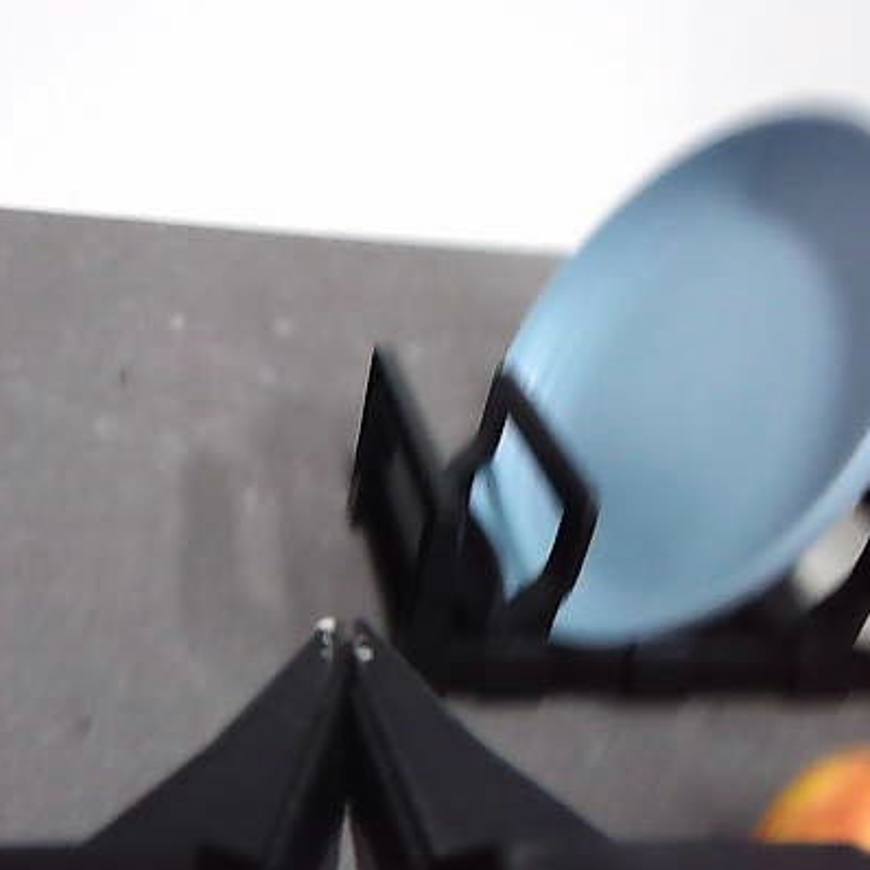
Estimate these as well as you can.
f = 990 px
sideways offset of the blue plate at (724, 353) from fingertips: Right 142 millimetres
axial distance tip to the blue plate at (724, 353): 246 millimetres
